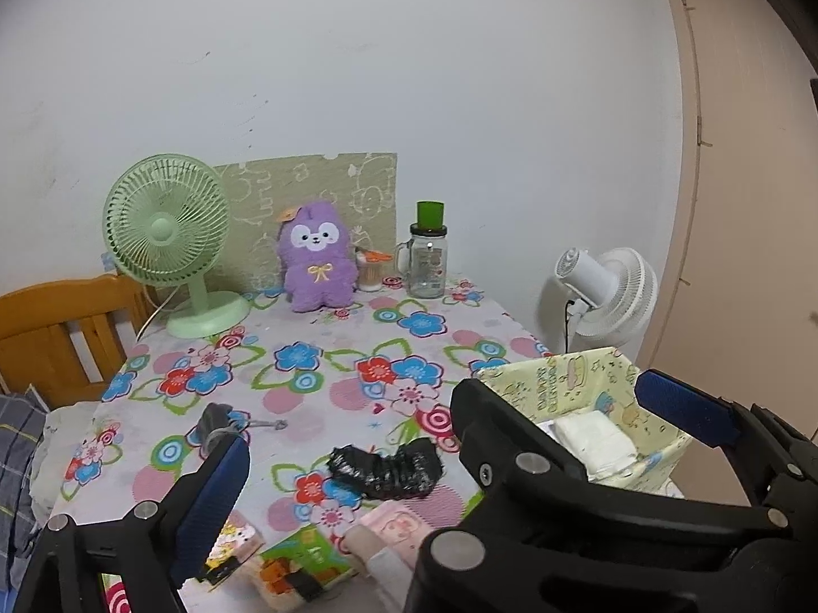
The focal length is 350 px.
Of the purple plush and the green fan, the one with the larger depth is the purple plush.
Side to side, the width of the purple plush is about 13.5 cm.
